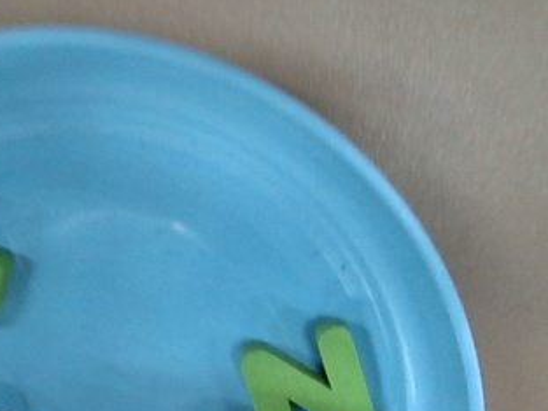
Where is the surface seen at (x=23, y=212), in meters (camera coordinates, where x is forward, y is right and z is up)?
(0.168, -0.064, -0.002)

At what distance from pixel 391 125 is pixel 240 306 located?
2.30 inches

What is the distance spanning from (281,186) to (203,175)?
0.062ft

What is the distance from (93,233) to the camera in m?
0.17

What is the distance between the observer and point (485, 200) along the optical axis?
0.18 meters

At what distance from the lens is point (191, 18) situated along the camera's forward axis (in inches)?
6.62

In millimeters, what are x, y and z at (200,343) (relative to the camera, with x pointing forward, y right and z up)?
(175, -19, -36)

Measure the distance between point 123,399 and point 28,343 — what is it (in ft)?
0.10

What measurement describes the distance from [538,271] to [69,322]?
4.79 inches

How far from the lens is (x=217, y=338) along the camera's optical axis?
0.573 feet

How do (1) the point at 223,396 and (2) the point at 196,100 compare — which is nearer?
(2) the point at 196,100

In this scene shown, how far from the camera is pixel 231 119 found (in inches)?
6.14

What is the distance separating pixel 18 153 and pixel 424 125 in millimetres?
100

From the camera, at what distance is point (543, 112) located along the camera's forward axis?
173 millimetres

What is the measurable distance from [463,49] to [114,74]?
8.2cm

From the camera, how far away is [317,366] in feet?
0.57

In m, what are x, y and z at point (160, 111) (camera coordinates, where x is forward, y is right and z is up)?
(0.158, -0.026, 0.022)

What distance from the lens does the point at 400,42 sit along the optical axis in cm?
17.0

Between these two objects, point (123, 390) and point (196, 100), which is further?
point (123, 390)

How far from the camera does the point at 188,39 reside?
0.554 feet
